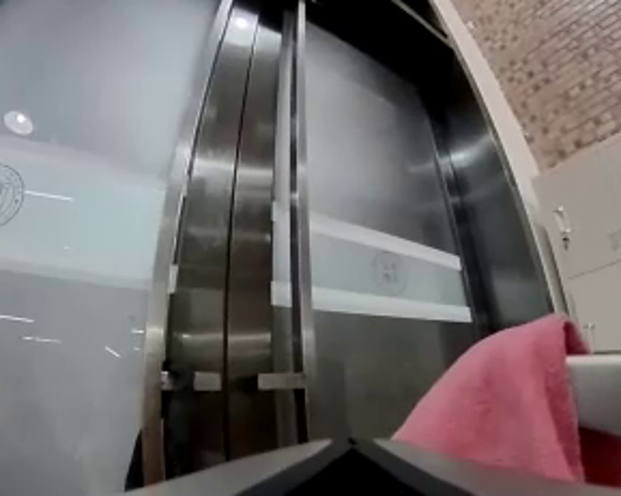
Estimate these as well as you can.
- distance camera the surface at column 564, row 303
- That's 90.4 cm.
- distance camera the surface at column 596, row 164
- That's 89.3 cm.
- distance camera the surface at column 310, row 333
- That's 54.3 cm.
